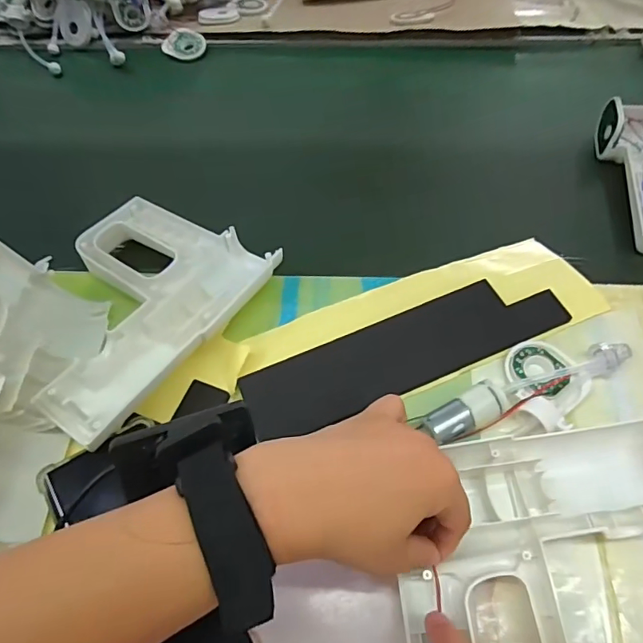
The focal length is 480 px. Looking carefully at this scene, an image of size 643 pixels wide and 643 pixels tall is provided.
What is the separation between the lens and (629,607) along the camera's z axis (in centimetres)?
28.6

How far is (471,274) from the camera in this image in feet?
1.336

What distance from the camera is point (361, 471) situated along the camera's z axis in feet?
0.745

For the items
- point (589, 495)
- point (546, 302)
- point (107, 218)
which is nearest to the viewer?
point (589, 495)

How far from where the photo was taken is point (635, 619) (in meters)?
0.284

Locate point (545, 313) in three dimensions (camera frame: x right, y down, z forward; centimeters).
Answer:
(18.2, -0.6, 39.4)

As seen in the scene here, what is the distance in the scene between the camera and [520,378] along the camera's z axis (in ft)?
1.165

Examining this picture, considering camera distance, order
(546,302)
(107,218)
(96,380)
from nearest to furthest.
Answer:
(96,380) < (546,302) < (107,218)

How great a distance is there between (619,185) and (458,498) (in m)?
0.396

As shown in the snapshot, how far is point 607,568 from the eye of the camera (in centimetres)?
29.5

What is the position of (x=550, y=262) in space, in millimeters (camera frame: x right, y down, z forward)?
(196, -50, 416)

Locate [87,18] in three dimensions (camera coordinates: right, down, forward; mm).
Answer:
(-322, -416, 665)

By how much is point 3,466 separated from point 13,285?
0.121 meters

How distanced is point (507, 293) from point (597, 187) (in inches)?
8.68

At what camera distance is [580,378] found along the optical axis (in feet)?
1.155

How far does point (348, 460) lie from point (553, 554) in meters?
0.172

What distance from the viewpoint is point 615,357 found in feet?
1.136

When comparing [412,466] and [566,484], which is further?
[566,484]

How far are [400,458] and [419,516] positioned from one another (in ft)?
0.092

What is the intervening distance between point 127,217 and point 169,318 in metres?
0.149

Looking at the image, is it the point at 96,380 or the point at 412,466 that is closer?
the point at 412,466

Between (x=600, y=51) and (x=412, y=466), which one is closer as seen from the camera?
(x=412, y=466)

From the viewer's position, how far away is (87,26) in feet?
2.192
